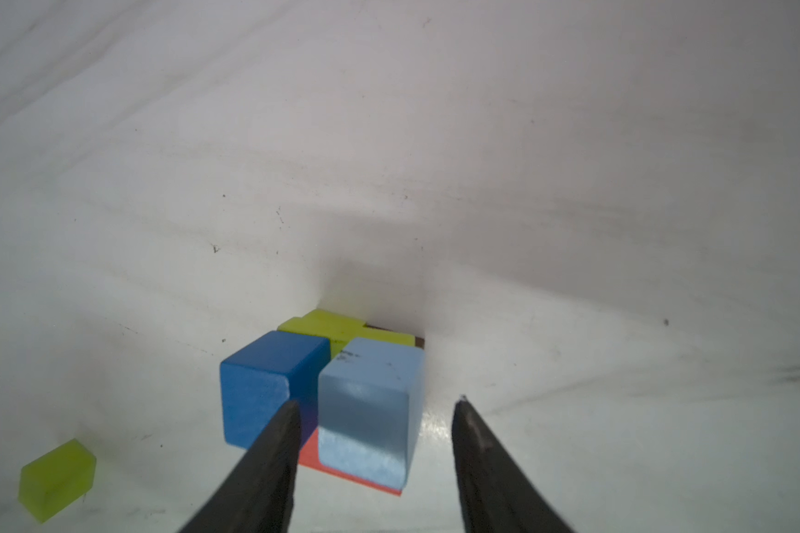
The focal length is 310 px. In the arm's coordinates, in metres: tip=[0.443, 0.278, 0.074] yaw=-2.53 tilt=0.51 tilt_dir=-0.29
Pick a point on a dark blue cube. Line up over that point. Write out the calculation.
Dark blue cube: at (268, 387)
Where the gripper would land: (371, 418)
Gap right in the picture ≈ -0.037 m
Gap up in the picture ≈ 0.004 m
Picture right, in the arm's axes = (cos(yaw), sin(yaw)) = (cos(-2.53), sin(-2.53)) = (-0.819, -0.574)
Picture up, in the arm's axes = (-sin(yaw), cos(yaw)) = (0.574, -0.819)
Move = gap right × picture right + gap up × picture up = -0.037 × (-0.819, -0.574) + 0.004 × (0.574, -0.819) = (0.033, 0.018) m
New position = tip + move = (0.443, 0.278) + (0.033, 0.018) = (0.476, 0.296) m
Length of the move = √(0.033² + 0.018²) = 0.038 m
Lined up before the move (within 0.02 m)? 0.038 ≥ 0.02, so no
